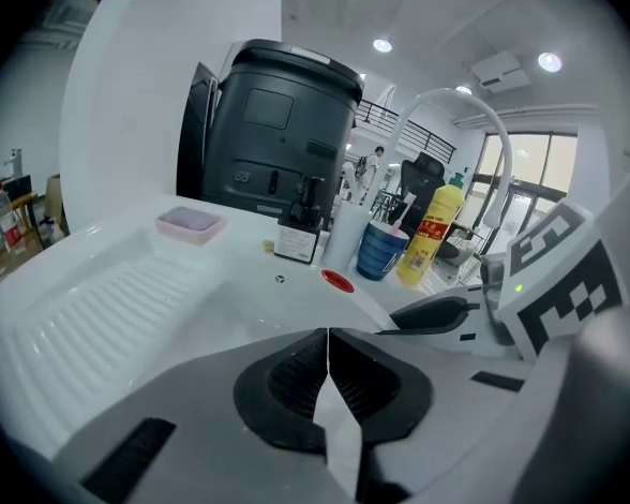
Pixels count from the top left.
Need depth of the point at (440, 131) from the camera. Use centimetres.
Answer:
~395.0 cm
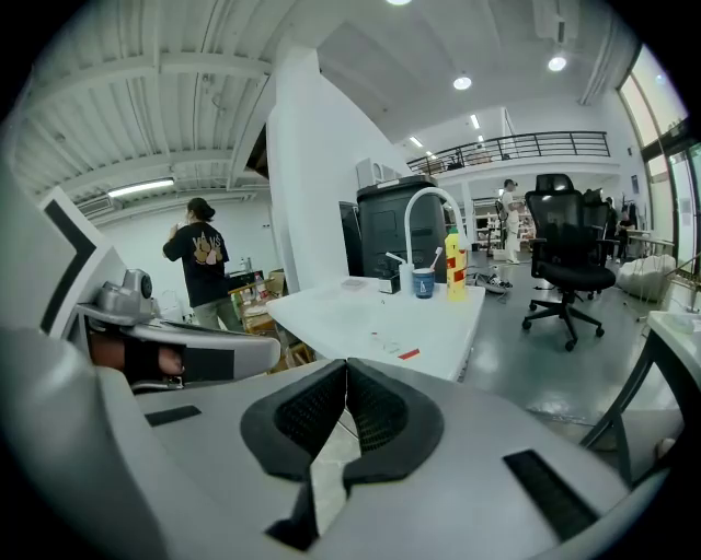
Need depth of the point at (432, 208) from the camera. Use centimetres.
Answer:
~84.4 cm
